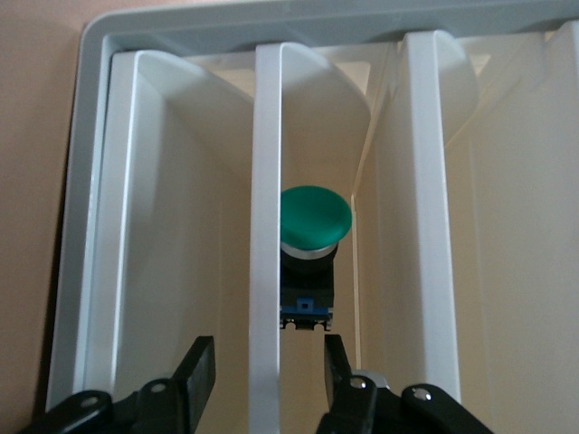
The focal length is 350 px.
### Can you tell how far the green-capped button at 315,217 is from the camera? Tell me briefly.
Around 6.1in.

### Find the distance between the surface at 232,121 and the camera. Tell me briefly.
It's roughly 9.0in from the lens.

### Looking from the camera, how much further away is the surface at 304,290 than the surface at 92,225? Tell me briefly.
That's about 1.1in.

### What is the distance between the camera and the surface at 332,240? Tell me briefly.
That's 6.0in.

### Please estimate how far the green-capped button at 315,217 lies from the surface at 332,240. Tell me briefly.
Roughly 0.5in.

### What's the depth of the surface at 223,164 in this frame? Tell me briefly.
Roughly 11.5in.

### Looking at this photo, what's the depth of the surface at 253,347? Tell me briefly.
Close to 5.2in.

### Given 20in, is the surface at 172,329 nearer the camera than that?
Yes

